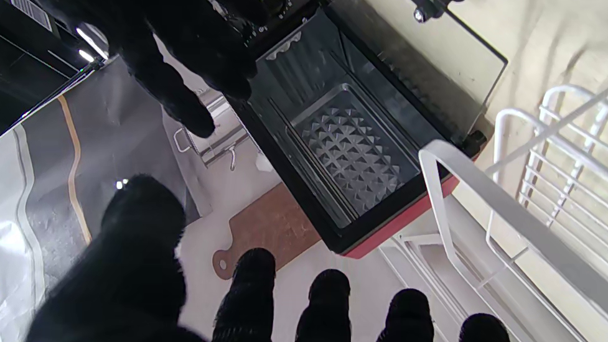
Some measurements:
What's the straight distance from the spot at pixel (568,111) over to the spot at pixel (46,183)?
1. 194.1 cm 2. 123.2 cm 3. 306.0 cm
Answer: 2. 123.2 cm
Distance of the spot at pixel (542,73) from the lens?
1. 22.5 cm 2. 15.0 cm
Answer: 1. 22.5 cm
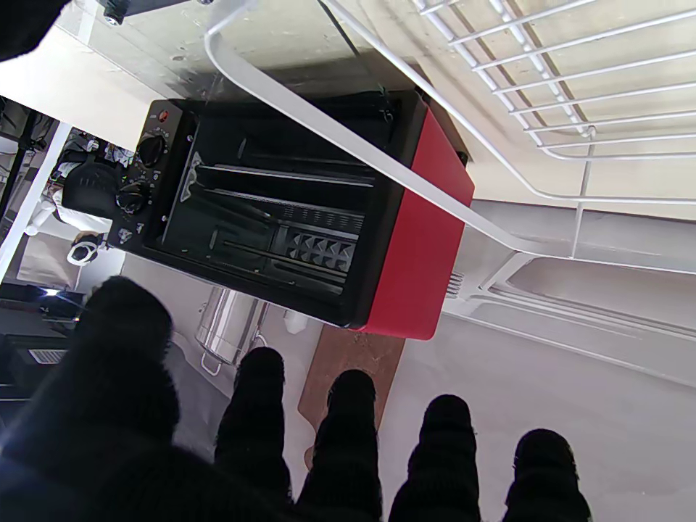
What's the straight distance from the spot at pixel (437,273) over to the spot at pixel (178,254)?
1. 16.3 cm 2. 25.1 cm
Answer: 2. 25.1 cm
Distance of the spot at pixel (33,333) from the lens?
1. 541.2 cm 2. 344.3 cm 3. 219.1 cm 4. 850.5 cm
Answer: 2. 344.3 cm
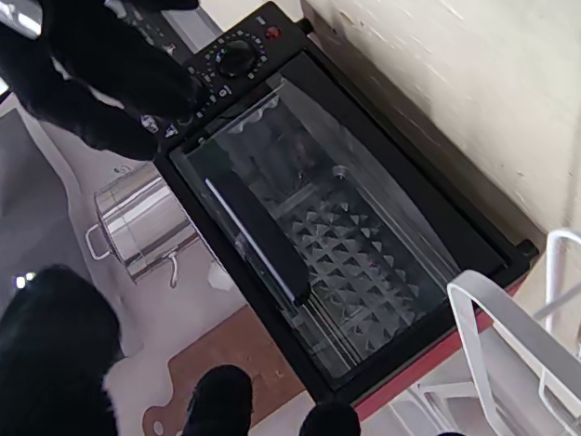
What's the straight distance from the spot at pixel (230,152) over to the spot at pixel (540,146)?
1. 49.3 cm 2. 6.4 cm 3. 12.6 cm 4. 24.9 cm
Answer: 4. 24.9 cm
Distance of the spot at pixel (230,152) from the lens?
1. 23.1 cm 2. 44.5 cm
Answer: 2. 44.5 cm
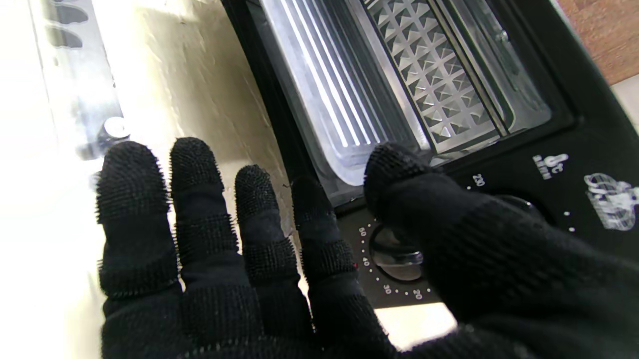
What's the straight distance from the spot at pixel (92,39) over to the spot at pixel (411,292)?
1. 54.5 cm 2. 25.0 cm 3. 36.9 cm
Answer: 2. 25.0 cm
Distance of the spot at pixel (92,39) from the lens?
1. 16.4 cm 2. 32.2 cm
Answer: 1. 16.4 cm
